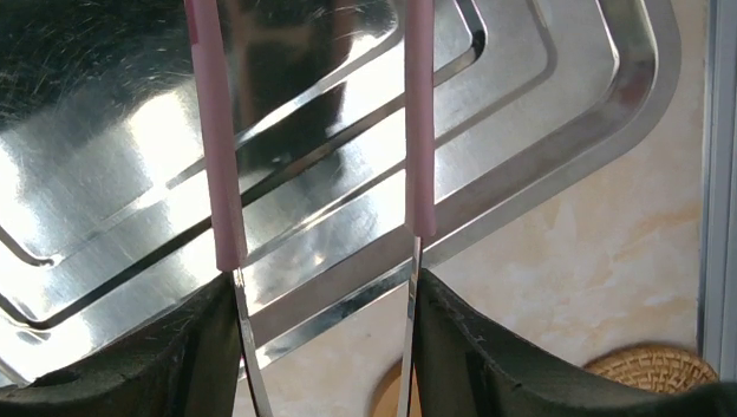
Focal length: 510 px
Question: Tell me the distance from the camera to the spot at x=171, y=230.
Options: 12.9 in | 7.9 in | 3.0 in | 4.9 in
Answer: 7.9 in

Question: dist the spot at x=643, y=66 to the spot at x=91, y=390?
Options: 73.6 in | 17.3 in | 8.4 in | 35.7 in
Answer: 8.4 in

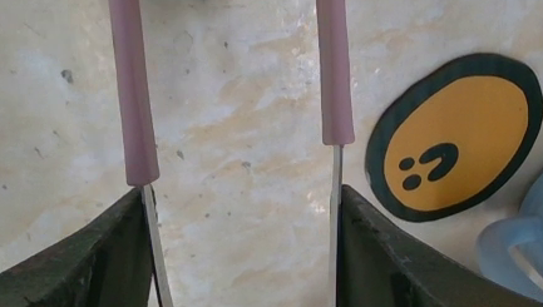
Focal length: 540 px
Question: Tell me the distance from the camera to the spot at x=126, y=217.
Options: 1.0 in | 2.1 in | 4.5 in
Answer: 4.5 in

Question: dist the spot at x=347, y=172 to the spot at x=126, y=217?
Options: 13.0 in | 6.1 in
Answer: 6.1 in

